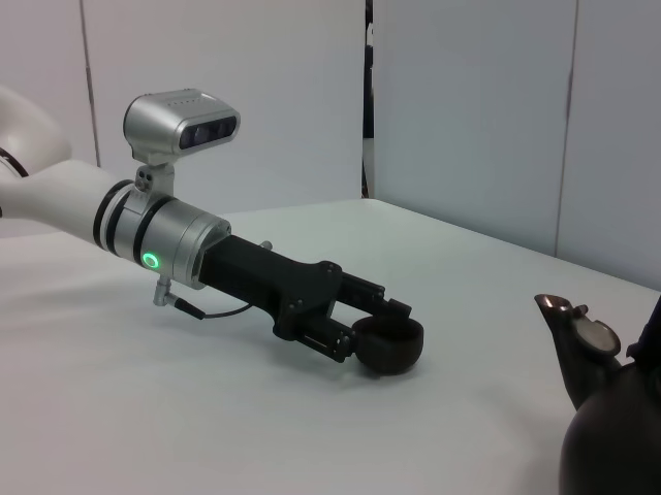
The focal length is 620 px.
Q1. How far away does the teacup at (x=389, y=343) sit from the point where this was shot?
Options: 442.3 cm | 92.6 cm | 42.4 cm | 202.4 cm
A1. 42.4 cm

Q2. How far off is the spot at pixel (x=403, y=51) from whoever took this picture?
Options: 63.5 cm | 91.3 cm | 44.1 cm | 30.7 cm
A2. 91.3 cm

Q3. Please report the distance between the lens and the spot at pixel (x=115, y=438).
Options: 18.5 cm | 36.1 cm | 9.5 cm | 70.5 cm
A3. 36.1 cm

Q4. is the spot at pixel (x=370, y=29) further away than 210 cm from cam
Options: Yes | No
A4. No

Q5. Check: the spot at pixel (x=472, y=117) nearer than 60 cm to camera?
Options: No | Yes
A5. No

